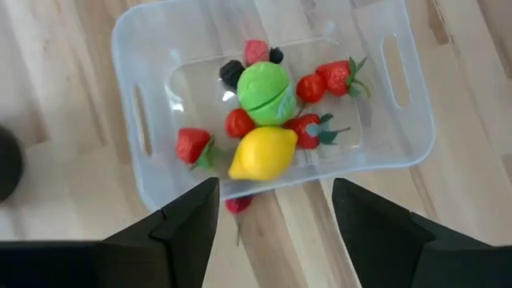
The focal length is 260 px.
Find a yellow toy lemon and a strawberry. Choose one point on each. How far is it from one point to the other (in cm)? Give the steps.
Yellow toy lemon: at (266, 150), depth ≈ 20.2 cm
Strawberry: at (308, 125), depth ≈ 21.3 cm
Difference across the image ≈ 4.1 cm
Depth difference = 21.3 - 20.2 = 1.1 cm
Straight-line distance = √(difference across the image² + depth difference²) = √(4.1² + 1.1²) = 4.2 cm
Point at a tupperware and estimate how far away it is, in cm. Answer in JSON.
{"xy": [178, 37], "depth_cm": 24.2}
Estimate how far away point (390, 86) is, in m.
0.251
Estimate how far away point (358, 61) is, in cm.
25.1
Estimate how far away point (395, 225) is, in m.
0.067
